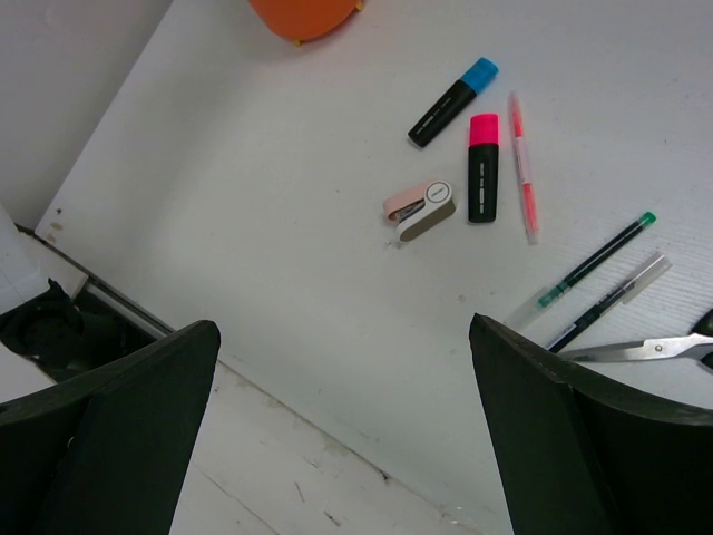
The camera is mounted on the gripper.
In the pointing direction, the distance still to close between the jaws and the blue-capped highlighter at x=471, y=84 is 33.4 cm.
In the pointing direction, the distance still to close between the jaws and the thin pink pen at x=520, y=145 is 26.4 cm.
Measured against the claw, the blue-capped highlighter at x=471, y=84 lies right.
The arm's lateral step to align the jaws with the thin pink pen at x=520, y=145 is 15.5 cm right.
